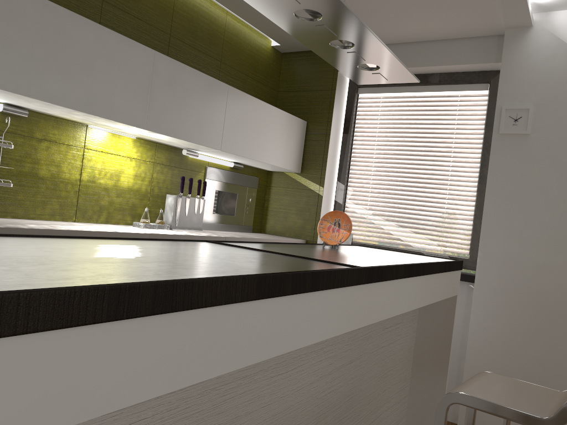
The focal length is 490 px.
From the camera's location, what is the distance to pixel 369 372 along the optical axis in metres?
2.27

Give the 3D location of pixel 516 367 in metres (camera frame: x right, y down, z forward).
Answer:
(1.46, 0.97, 3.07)

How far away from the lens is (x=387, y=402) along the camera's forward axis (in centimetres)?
255

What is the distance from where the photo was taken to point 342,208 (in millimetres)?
4069

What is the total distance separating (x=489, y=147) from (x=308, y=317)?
2741mm

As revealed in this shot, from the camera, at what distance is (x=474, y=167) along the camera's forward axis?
3572 mm

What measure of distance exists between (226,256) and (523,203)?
7.92ft

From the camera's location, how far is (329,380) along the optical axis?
1.90 m

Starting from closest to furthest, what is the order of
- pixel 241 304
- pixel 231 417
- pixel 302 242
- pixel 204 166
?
1. pixel 241 304
2. pixel 231 417
3. pixel 204 166
4. pixel 302 242

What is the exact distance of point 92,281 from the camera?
0.75 meters

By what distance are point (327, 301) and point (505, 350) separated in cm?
227

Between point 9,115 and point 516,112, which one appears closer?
point 9,115

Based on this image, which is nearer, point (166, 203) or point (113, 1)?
point (113, 1)

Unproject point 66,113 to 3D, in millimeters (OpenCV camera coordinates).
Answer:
(-1062, -486, 2399)

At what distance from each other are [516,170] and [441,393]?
1.48 metres

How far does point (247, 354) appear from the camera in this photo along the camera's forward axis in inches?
40.8

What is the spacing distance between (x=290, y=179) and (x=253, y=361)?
315 cm

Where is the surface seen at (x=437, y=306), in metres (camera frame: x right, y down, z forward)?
(0.89, 0.54, 2.82)

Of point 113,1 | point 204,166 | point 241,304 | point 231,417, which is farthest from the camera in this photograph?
point 204,166

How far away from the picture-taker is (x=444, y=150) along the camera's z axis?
146 inches

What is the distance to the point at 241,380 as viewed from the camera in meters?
1.39

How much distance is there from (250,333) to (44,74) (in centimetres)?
170

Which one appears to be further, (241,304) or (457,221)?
(457,221)
